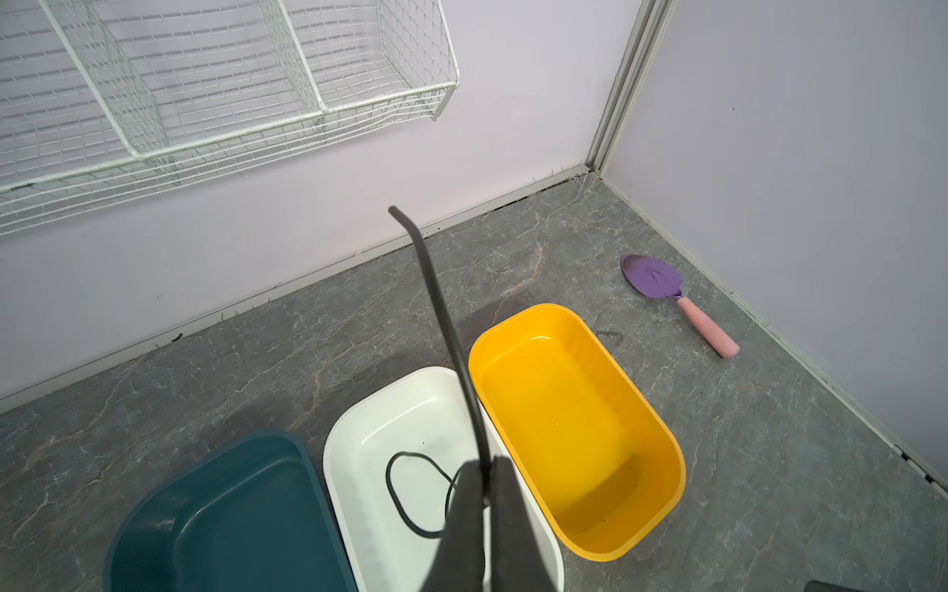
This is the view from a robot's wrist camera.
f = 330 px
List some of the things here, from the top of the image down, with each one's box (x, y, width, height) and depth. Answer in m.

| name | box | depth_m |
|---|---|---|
| purple trowel | [621, 255, 119, 104] | 0.536 |
| yellow plastic bin | [469, 304, 217, 257] | 0.398 |
| white plastic bin | [323, 367, 241, 225] | 0.416 |
| dark teal plastic bin | [104, 431, 252, 161] | 0.350 |

